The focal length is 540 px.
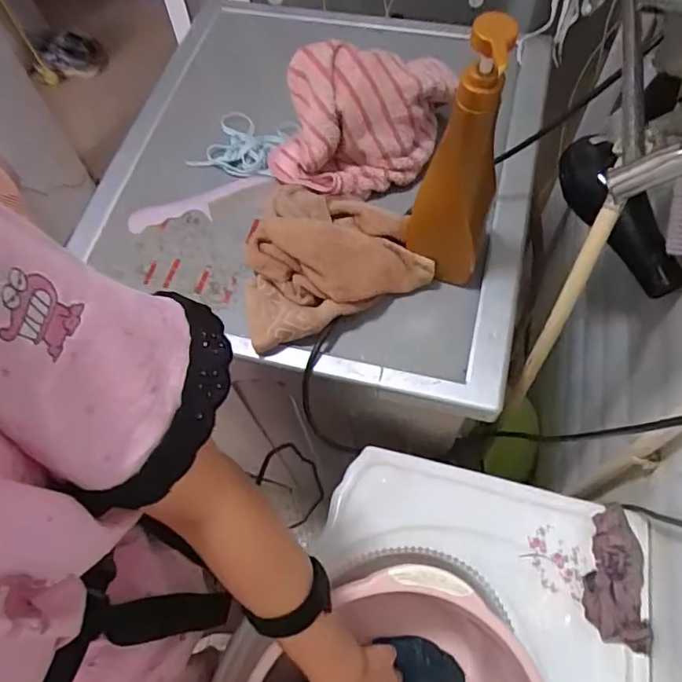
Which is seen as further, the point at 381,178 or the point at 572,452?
the point at 572,452

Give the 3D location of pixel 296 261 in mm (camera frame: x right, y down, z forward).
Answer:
(-50, -90, 604)

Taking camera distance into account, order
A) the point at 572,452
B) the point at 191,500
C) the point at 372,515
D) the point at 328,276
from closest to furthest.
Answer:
1. the point at 191,500
2. the point at 328,276
3. the point at 372,515
4. the point at 572,452

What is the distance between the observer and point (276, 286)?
24.98 inches

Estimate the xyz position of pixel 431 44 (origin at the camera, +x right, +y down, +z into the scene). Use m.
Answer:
(0.144, -0.471, 0.853)

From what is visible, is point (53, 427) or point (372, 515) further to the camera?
point (372, 515)

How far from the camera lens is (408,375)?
57.8 centimetres

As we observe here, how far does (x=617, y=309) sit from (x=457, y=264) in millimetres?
402

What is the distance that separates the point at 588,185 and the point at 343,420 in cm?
47.4

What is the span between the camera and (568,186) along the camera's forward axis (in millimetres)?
782

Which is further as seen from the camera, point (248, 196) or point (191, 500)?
point (248, 196)

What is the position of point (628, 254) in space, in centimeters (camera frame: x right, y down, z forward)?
(36.1, -10.8, 67.3)

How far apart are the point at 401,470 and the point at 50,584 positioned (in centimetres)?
44.1

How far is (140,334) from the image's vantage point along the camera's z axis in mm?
278

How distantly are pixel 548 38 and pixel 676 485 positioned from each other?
64.9 centimetres

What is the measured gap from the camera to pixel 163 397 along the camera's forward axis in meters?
0.29

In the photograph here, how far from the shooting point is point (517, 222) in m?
0.69

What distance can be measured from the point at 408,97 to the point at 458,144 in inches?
5.11

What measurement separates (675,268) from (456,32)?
47.6 cm

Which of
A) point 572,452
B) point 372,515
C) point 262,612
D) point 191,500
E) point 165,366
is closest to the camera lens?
point 165,366

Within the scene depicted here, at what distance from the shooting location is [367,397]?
611mm

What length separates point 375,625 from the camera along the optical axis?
0.65 metres

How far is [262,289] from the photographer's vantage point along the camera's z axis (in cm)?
64.3
